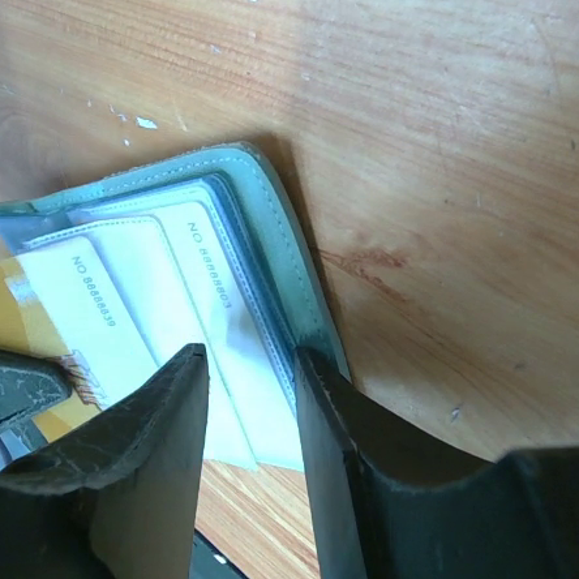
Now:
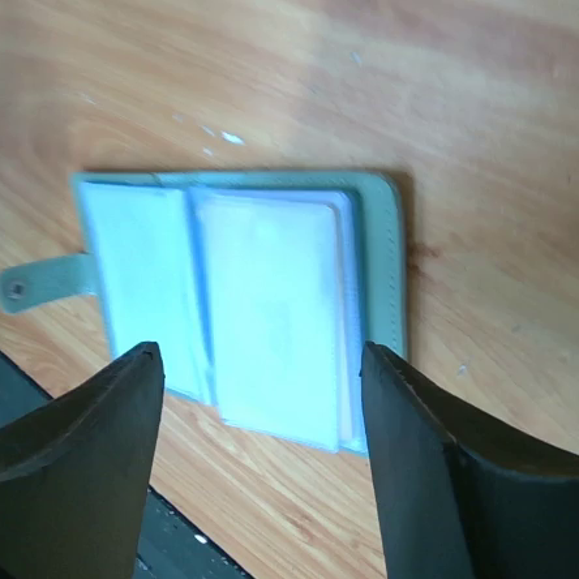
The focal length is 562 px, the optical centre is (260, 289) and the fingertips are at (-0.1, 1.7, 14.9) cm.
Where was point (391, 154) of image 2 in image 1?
[315, 125]
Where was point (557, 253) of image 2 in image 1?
[567, 261]
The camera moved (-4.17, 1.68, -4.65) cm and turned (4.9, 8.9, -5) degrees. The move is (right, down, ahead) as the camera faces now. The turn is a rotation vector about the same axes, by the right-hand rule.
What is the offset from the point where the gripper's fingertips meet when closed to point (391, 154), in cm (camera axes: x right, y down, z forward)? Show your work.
Match in image 1: (315, 125)
Lens distortion: small
With the camera's turn undone = (315, 125) rotated by (-4.9, -8.9, 5) degrees = (239, 178)
Disparity in x = 239 - 391 = -152 px
Pixels from centre = 239 - 260 = -21 px
Depth = (focal length * move right - pixels from centre * move ahead) / disparity = (562 * (-4.17) - (-21) * (-4.65)) / (-152) = (-2343.54 - 97.65) / (-152) = -2441.19 / (-152) = 16.1 cm
Right of the camera = (x - centre x) * depth / focal length = (391 - 260) * 16.1 / 562 = 3.8 cm
Down from the camera = (y - centre y) * depth / focal length = (154 - 289) * 16.1 / 562 = -3.9 cm
Offset = (right, down, depth) - fingertips = (3.8, -3.9, 16.1) - (-0.1, 1.7, 14.9) = (3.9, -5.6, 1.2) cm
Between the fingers? no
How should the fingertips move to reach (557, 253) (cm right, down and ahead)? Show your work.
Match in image 1: (567, 261)
Lens distortion: small
With the camera's turn undone = (567, 261) rotated by (-4.9, -8.9, 5) degrees = (461, 331)
Disparity in x = 461 - 557 = -96 px
Pixels from centre = 461 - 260 = 201 px
Depth = (focal length * move right - pixels from centre * move ahead) / disparity = (562 * (-4.17) - 201 * (-4.65)) / (-96) = (-2343.54 - (-934.65)) / (-96) = -1408.89 / (-96) = 14.7 cm
Right of the camera = (x - centre x) * depth / focal length = (557 - 260) * 14.7 / 562 = 7.8 cm
Down from the camera = (y - centre y) * depth / focal length = (253 - 289) * 14.7 / 562 = -0.9 cm
Offset = (right, down, depth) - fingertips = (7.8, -0.9, 14.7) - (-0.1, 1.7, 14.9) = (7.9, -2.6, -0.2) cm
Between the fingers? no
